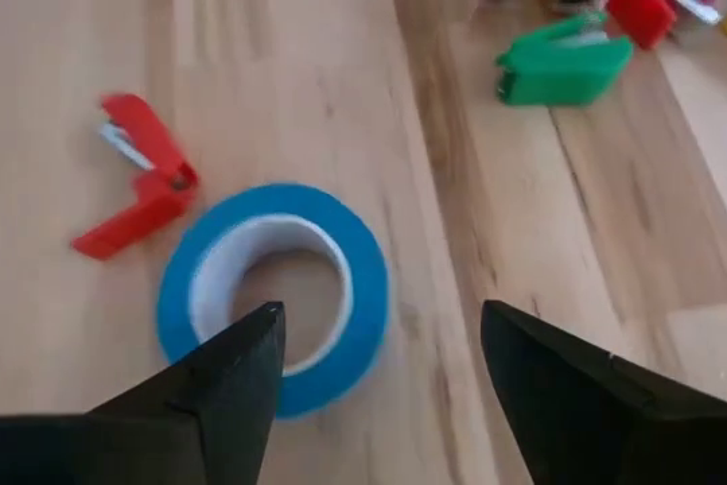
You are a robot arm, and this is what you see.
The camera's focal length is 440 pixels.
Input: What's the straight-line gap from fingertip to the blue tape roll? Answer in a sentence.
Output: It's 4.0 centimeters.
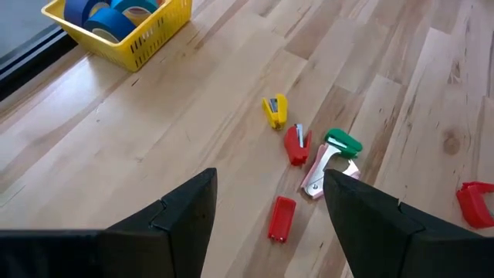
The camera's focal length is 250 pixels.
Input: What's the straight-line gap from fingertip to the yellow basket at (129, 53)? Answer in a sentence.
Output: It's 25.4 centimeters.
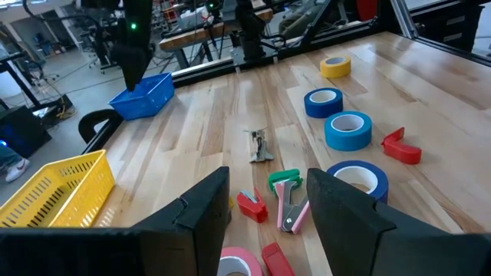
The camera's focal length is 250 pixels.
Input: What's the straight-line gap from fingertip to the blue tape roll at (357, 172)? Answer in a sentence.
Output: It's 19.1 centimeters.
